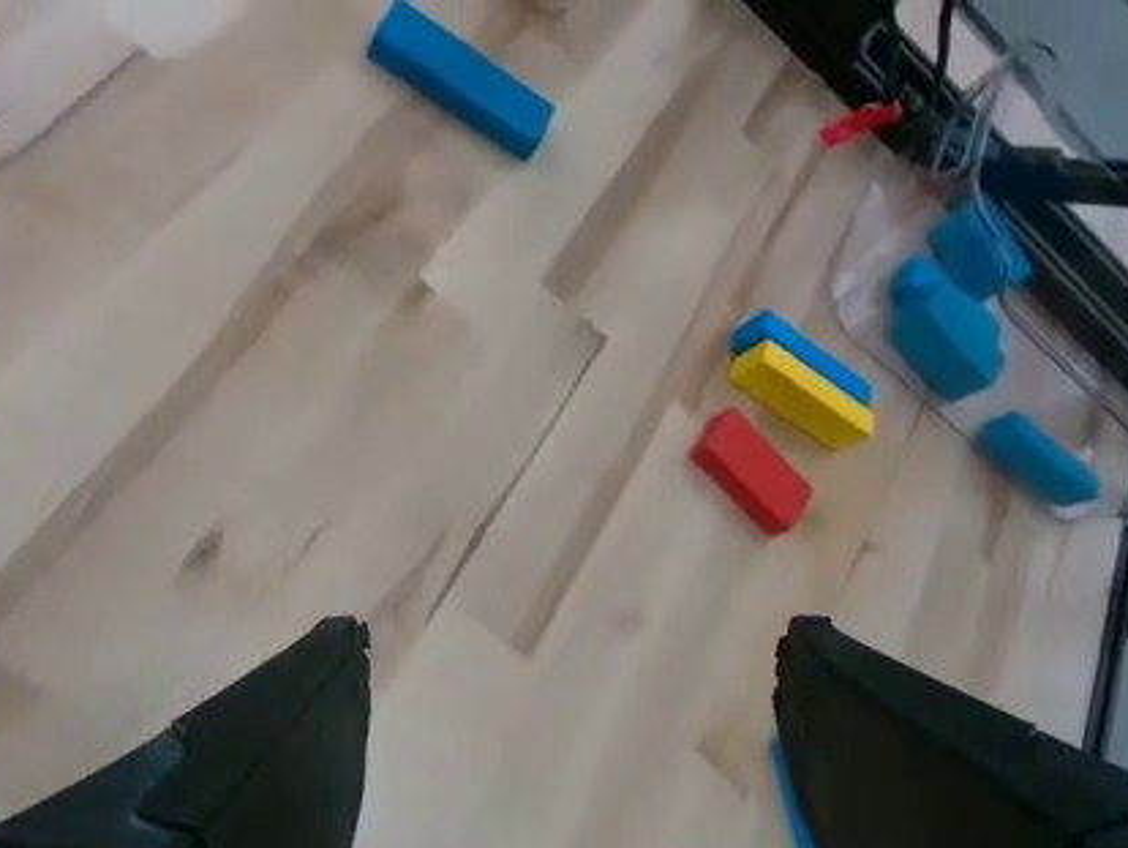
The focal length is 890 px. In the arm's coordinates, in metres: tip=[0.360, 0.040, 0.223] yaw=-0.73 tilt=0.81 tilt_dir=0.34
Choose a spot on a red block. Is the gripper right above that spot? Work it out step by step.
Red block: pixel (739, 459)
Where the gripper would land: (231, 756)
Gap right in the picture ≈ 0.224 m
Gap up in the picture ≈ 0.141 m
Picture right, in the arm's axes = (cos(yaw), sin(yaw)) = (cos(-0.73), sin(-0.73)) = (0.745, -0.667)
Picture up, in the arm's axes = (-sin(yaw), cos(yaw)) = (0.667, 0.745)
Move = gap right × picture right + gap up × picture up = 0.224 × (0.745, -0.667) + 0.141 × (0.667, 0.745) = (0.261, -0.044) m
Target = tip + move = (0.360, 0.040) + (0.261, -0.044) = (0.621, -0.004) m
Distance to move = √(0.261² + (-0.044)²) = 0.265 m
Lined up (within 0.02 m)? 0.265 ≥ 0.02, so no
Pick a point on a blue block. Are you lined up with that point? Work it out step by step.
Blue block: pixel (418, 50)
Where the gripper would land: (231, 756)
Gap right in the picture ≈ 0.051 m
Gap up in the picture ≈ 0.311 m
Picture right, in the arm's axes = (cos(yaw), sin(yaw)) = (cos(-0.73), sin(-0.73)) = (0.745, -0.667)
Picture up, in the arm's axes = (-sin(yaw), cos(yaw)) = (0.667, 0.745)
Move = gap right × picture right + gap up × picture up = 0.051 × (0.745, -0.667) + 0.311 × (0.667, 0.745) = (0.245, 0.198) m
Target = tip + move = (0.360, 0.040) + (0.245, 0.198) = (0.605, 0.238) m
Distance to move = √(0.245² + 0.198²) = 0.315 m
Lined up (within 0.02 m)? 0.315 ≥ 0.02, so no
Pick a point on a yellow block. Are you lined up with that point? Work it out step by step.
Yellow block: pixel (769, 372)
Where the gripper would land: (231, 756)
Gap right in the picture ≈ 0.241 m
Gap up in the picture ≈ 0.188 m
Picture right, in the arm's axes = (cos(yaw), sin(yaw)) = (cos(-0.73), sin(-0.73)) = (0.745, -0.667)
Picture up, in the arm's axes = (-sin(yaw), cos(yaw)) = (0.667, 0.745)
Move = gap right × picture right + gap up × picture up = 0.241 × (0.745, -0.667) + 0.188 × (0.667, 0.745) = (0.305, -0.021) m
Target = tip + move = (0.360, 0.040) + (0.305, -0.021) = (0.665, 0.019) m
Distance to move = √(0.305² + (-0.021)²) = 0.306 m
Lined up (within 0.02 m)? 0.306 ≥ 0.02, so no
